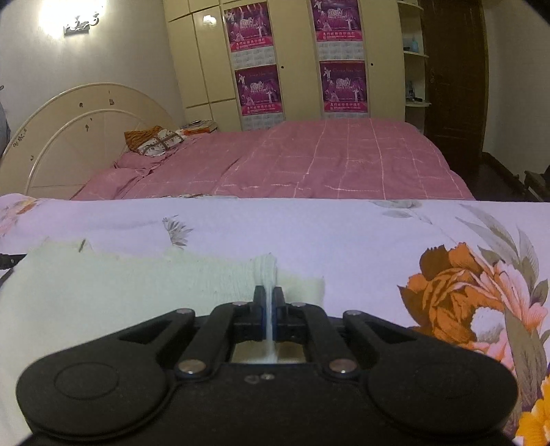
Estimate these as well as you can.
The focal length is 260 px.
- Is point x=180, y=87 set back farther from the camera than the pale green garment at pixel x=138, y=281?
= yep
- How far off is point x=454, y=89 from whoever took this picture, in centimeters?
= 190.2
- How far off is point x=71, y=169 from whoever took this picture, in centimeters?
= 115.9
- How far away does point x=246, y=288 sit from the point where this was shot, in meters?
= 0.157
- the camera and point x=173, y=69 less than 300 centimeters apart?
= yep
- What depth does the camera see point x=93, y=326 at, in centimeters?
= 14.3
